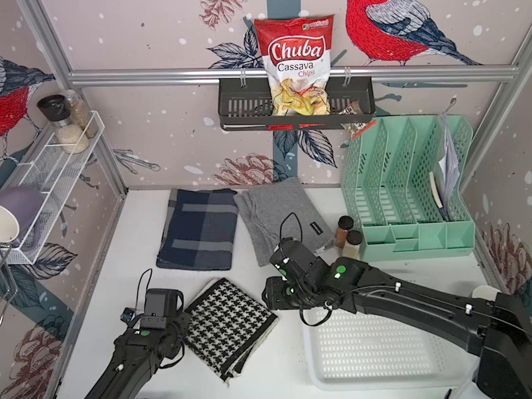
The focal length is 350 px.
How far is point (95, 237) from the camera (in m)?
1.15
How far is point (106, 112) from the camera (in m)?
1.06
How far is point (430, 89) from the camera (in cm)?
103.5
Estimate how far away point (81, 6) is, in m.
0.82
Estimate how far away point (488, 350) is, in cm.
42.4
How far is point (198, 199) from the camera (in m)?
1.18
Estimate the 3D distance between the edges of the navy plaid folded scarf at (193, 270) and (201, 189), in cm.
30.6
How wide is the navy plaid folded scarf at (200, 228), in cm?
22.8
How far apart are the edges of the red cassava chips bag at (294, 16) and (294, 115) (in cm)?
21.8
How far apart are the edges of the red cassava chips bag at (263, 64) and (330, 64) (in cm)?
16.2
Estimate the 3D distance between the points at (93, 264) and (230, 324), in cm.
52.5
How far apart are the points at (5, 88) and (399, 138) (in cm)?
103.3
